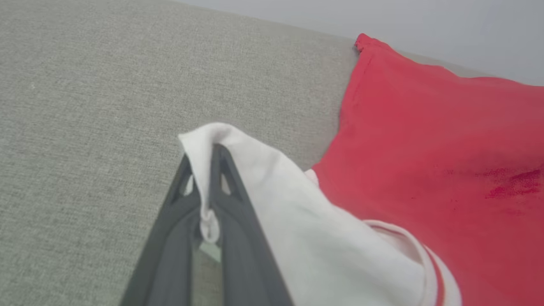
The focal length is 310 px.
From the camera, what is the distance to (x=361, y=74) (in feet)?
1.029

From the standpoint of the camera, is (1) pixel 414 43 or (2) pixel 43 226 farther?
(1) pixel 414 43

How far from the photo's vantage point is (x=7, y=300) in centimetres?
11.7

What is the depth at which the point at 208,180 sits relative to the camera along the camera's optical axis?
0.083 m

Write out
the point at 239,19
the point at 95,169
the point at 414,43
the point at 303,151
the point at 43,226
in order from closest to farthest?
the point at 43,226 → the point at 95,169 → the point at 303,151 → the point at 239,19 → the point at 414,43

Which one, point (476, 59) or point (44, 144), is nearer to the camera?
point (44, 144)

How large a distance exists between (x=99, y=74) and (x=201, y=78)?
0.081 metres

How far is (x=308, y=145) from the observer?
9.06 inches

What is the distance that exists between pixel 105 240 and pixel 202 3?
51.7 cm

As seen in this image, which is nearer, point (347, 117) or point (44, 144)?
point (44, 144)

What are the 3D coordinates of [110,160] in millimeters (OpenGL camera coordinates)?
(-94, -5, -172)

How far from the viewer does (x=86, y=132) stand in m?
0.180

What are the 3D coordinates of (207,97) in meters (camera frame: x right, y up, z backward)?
(-0.050, 0.043, -0.236)

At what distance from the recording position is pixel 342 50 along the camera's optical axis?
0.380 metres

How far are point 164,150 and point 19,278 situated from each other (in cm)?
9.8

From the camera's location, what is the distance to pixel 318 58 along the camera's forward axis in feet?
1.115

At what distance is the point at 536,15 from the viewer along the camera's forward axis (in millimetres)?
593

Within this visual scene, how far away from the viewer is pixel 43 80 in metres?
0.201

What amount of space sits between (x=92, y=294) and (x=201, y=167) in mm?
94

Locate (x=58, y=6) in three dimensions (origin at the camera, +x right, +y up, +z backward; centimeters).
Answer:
(-22.6, 15.7, -28.9)

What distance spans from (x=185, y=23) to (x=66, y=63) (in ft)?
0.472

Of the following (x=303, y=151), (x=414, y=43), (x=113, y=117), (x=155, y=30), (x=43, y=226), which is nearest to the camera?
(x=43, y=226)

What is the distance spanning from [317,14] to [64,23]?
0.438m
